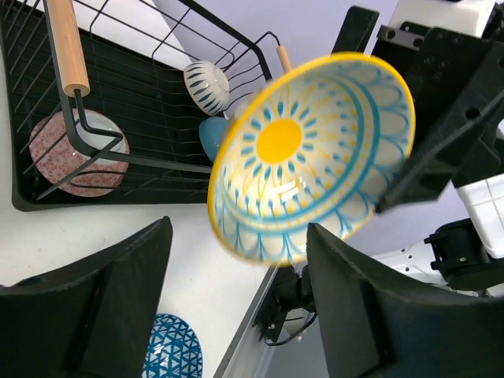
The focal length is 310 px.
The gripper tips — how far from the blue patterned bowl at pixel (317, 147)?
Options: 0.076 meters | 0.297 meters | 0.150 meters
0.076 meters
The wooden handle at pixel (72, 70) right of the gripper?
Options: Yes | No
No
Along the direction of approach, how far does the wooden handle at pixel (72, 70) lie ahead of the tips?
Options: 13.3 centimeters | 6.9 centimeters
13.3 centimeters
